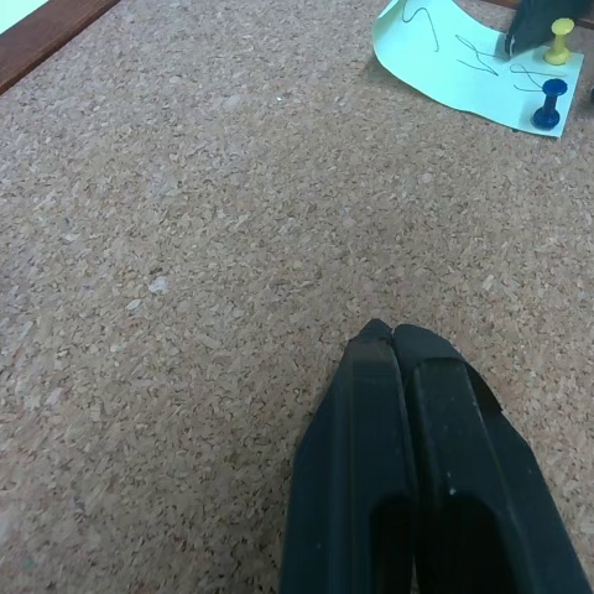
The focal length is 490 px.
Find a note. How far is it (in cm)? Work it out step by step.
Pixel: (453, 58)
Edge pixels: (375, 22), (570, 103)
Apparent size = √((570 - 375)² + (103 - 22)²) = 211 px
True size ≈ 6.8 cm
Distance from the camera = focal length × true size / apparent size = 490 × 6.8 / 211 = 15.8 cm
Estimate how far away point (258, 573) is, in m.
0.08
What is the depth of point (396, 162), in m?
0.14
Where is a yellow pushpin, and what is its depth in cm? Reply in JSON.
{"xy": [557, 56], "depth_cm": 16.2}
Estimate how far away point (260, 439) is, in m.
0.09
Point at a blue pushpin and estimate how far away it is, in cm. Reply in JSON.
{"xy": [546, 116], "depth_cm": 14.5}
